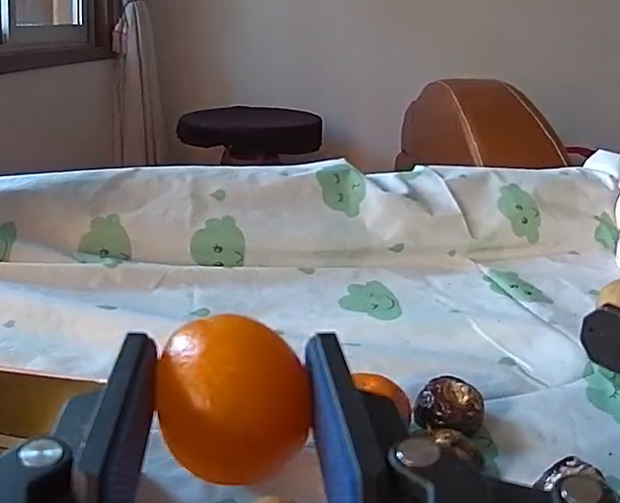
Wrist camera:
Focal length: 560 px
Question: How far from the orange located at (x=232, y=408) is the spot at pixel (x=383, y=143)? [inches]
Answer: 100.6

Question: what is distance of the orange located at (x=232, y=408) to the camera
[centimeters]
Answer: 10.3

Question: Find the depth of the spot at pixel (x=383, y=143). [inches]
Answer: 101.3

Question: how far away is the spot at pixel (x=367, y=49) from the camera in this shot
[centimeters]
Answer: 242.8

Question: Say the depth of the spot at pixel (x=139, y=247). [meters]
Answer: 0.428

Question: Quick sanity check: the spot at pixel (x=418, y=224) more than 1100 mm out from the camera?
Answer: No.

